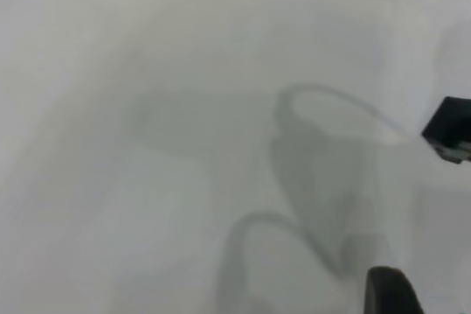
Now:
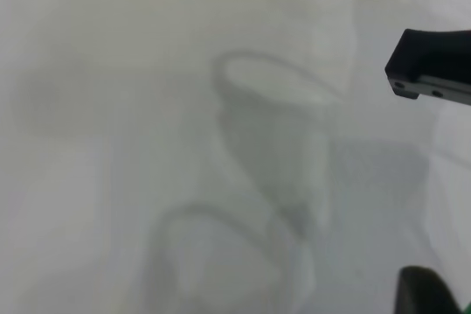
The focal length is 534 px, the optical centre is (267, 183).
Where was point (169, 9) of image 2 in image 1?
[197, 94]
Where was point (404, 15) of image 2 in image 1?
[464, 70]
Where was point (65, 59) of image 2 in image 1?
[84, 161]
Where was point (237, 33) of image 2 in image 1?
[270, 113]
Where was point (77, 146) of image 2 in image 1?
[89, 256]
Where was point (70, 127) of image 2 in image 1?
[83, 235]
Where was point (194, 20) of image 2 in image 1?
[223, 103]
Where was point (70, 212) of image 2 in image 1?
out of view
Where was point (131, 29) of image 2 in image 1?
[155, 121]
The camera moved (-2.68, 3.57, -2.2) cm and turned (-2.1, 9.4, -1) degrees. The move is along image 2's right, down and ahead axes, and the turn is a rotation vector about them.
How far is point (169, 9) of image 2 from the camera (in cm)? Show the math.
Match in image 1: (197, 94)
Lens distortion: small
Without the rotation = (197, 94) rotated by (2.1, -9.4, 1) degrees = (106, 68)
Disparity in x = 106 − 169 = -63 px
Pixels from centre = 106 − 267 = -161 px
Depth = (focal length × move right − pixels from centre × move ahead) / disparity = (534 × (-2.68) − (-161) × (-2.2)) / (-63) = (-1431.12 − 354.2) / (-63) = -1785.32 / (-63) = 28.3 cm
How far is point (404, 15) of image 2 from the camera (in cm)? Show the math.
Match in image 1: (464, 70)
Lens distortion: small
Without the rotation = (464, 70) rotated by (2.1, -9.4, 1) degrees = (373, 58)
Disparity in y = 58 − 15 = 43 px
Pixels from centre = 58 − 183 = -125 px
Depth = (focal length × move down − pixels from centre × move ahead) / disparity = (534 × 3.57 − (-125) × (-2.2)) / 43 = (1906.38 − 275) / 43 = 1631.38 / 43 = 37.9 cm
